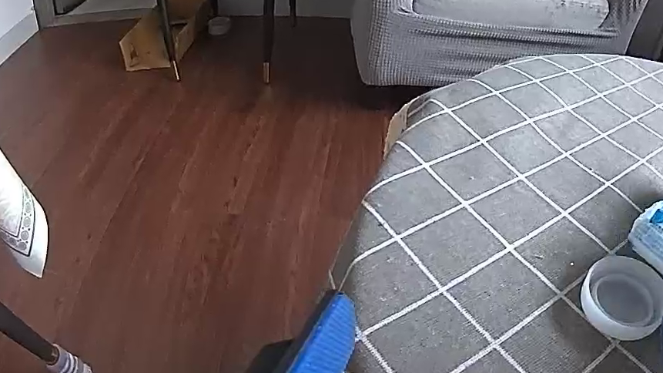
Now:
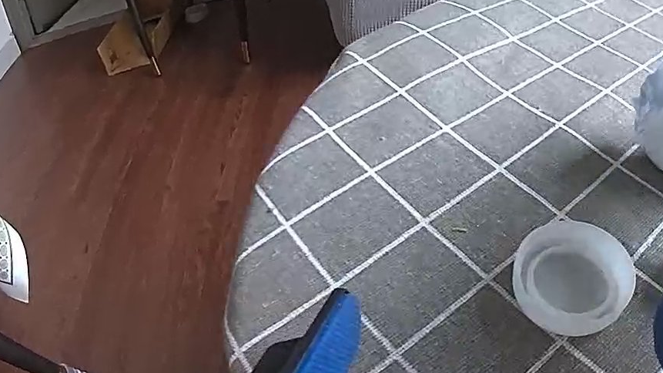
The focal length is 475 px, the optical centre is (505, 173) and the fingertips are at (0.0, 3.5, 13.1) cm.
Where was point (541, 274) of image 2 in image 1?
[601, 293]
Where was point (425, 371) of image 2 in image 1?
[518, 358]
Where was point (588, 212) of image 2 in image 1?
[632, 252]
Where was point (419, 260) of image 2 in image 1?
[508, 276]
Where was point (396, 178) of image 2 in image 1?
[486, 211]
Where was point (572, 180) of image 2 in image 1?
[619, 228]
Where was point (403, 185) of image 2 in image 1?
[491, 217]
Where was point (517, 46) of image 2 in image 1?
[571, 115]
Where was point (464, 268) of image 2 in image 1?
[543, 285]
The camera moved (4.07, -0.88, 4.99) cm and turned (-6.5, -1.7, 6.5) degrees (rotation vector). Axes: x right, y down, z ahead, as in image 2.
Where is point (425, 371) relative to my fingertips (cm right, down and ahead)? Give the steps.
Same point in image 1: (518, 358)
Lens distortion: large, but it mostly cancels out here
Corrected for the turn = (518, 358) rotated by (6.5, 1.7, -6.5) degrees = (549, 295)
Shift in x = 549 - 425 = 124 px
Pixels from centre = 549 - 505 = 44 px
Depth = (focal length * move right - pixels from centre * move ahead) / shift = (475 * 4.07 - 44 * 4.99) / 124 = (1933.25 - 219.56) / 124 = 1713.69 / 124 = 13.8 cm
Right of the camera: about -2.5 cm
Down from the camera: about 6.2 cm
Offset = (right, down, depth) - fingertips = (-2.5, 6.2, 13.8) - (0.0, 3.5, 13.1) = (-2.5, 2.7, 0.7) cm
If I closed now, would that point be between the fingertips? no
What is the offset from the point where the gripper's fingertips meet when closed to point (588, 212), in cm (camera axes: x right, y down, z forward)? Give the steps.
Same point in image 1: (632, 252)
Lens distortion: too large to triangulate
Depth by eye: about 18.0 cm
Right of the camera = (x - centre x) * depth / focal length = (588 - 505) * 18.0 / 475 = 3.1 cm
Down from the camera = (y - centre y) * depth / focal length = (212 - 173) * 18.0 / 475 = 1.5 cm
Offset = (right, down, depth) - fingertips = (3.1, 1.5, 18.0) - (0.0, 3.5, 13.1) = (3.1, -2.0, 4.9) cm
If I closed now, would that point be between the fingertips? no
